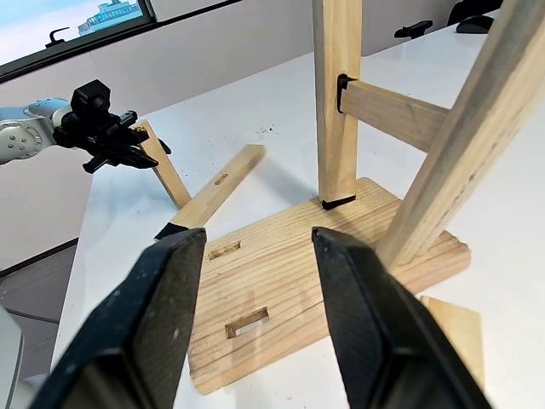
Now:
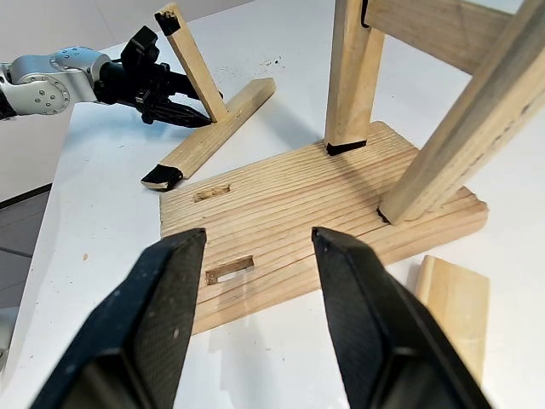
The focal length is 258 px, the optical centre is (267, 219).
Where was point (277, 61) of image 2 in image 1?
[271, 129]
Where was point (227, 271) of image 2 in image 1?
[244, 323]
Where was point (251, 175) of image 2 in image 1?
[258, 232]
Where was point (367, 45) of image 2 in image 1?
[345, 125]
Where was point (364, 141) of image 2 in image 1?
[354, 196]
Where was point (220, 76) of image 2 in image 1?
[222, 143]
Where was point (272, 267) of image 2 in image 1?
[284, 317]
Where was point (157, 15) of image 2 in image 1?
moved
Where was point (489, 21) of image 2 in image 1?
[432, 115]
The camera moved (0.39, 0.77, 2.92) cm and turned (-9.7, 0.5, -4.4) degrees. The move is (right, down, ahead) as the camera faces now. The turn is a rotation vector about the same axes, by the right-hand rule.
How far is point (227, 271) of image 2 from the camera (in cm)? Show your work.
In image 1: (244, 323)
Lens distortion: small
Corrected for the turn = (244, 323) rotated by (9.7, -0.5, 4.4) degrees = (237, 273)
Parallax in x = 237 − 227 = 10 px
Pixels from centre = 237 − 267 = -30 px
Depth = (focal length × move right − pixels from centre × move ahead) / parallax = (258 × 0.39 − (-30) × 2.92) / 10 = (100.62 − (-87.6)) / 10 = 188.22 / 10 = 18.8 cm
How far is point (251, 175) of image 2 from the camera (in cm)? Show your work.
In image 1: (258, 232)
Lens distortion: small
Corrected for the turn = (258, 232) rotated by (9.7, -0.5, 4.4) degrees = (256, 187)
Parallax in y = 187 − 175 = 12 px
Pixels from centre = 187 − 219 = -32 px
Depth = (focal length × move down − pixels from centre × move ahead) / parallax = (258 × 0.77 − (-32) × 2.92) / 12 = (198.66 − (-93.44)) / 12 = 292.1 / 12 = 24.3 cm
